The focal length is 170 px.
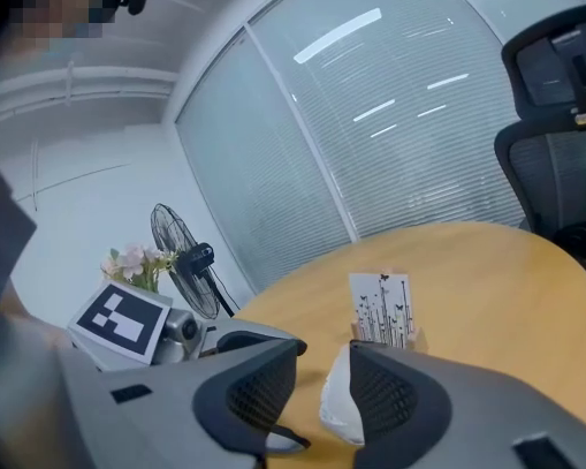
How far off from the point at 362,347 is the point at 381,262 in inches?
19.23

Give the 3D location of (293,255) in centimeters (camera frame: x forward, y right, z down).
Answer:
(119.5, -0.2, 14.2)

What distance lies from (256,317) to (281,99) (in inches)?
43.19

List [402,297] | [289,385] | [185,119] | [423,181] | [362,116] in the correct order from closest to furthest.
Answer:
[289,385] < [402,297] < [423,181] < [362,116] < [185,119]

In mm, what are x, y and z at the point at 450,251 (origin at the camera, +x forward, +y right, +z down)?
(348, 416, 36)

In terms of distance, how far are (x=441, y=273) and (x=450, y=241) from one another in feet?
0.607

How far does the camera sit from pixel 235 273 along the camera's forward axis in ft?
5.063

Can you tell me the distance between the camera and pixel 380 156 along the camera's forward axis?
71.9 cm

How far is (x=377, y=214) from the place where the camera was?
81.1 centimetres

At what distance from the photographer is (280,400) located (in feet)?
0.221

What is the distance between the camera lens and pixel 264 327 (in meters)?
0.179

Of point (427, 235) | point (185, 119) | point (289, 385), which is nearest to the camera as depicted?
point (289, 385)

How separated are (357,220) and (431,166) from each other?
445mm

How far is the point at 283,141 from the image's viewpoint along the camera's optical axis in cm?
96.2

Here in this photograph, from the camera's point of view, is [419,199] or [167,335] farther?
[419,199]

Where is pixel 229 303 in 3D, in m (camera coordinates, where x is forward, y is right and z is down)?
(1.236, -0.490, 0.509)

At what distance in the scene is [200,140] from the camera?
1.335 metres

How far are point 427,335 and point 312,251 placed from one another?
3.008ft

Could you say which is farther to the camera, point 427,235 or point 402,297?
point 427,235

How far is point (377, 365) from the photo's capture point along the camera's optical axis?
0.214ft

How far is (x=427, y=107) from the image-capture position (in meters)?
0.536

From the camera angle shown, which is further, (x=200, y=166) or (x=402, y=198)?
(x=200, y=166)

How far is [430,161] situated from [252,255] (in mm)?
1330
